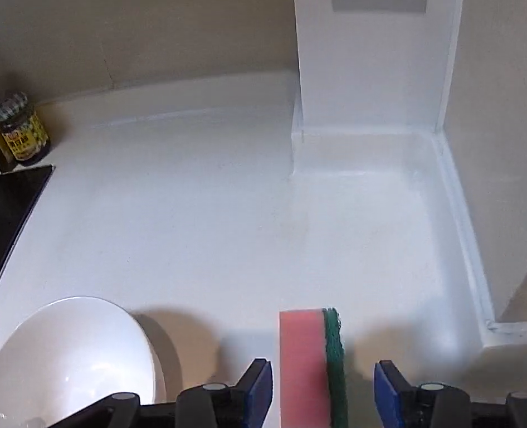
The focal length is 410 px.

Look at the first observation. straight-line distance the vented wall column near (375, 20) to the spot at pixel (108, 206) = 348mm.
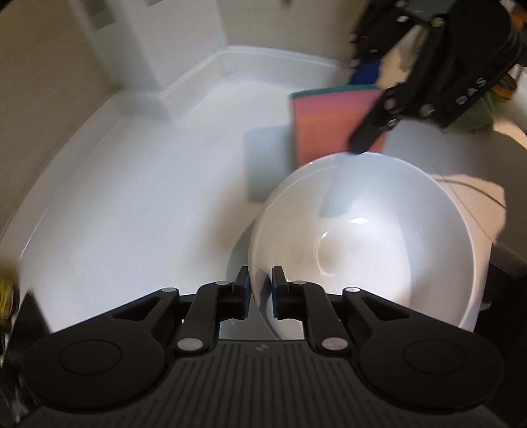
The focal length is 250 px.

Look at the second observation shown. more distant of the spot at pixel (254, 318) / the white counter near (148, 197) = The white counter near (148, 197).
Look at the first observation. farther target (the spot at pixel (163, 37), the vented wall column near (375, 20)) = The spot at pixel (163, 37).
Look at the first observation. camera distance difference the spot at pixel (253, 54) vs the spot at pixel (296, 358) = 318mm.
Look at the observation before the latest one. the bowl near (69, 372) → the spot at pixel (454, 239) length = 343mm.
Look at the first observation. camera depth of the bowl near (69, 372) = 308mm.
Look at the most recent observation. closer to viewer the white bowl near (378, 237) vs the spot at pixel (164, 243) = The white bowl near (378, 237).
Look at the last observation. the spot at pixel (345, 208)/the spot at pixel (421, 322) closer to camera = The spot at pixel (421, 322).
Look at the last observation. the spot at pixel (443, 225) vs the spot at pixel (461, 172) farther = The spot at pixel (461, 172).
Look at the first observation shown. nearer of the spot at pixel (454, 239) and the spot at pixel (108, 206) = The spot at pixel (454, 239).
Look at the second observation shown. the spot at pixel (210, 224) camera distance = 227mm.
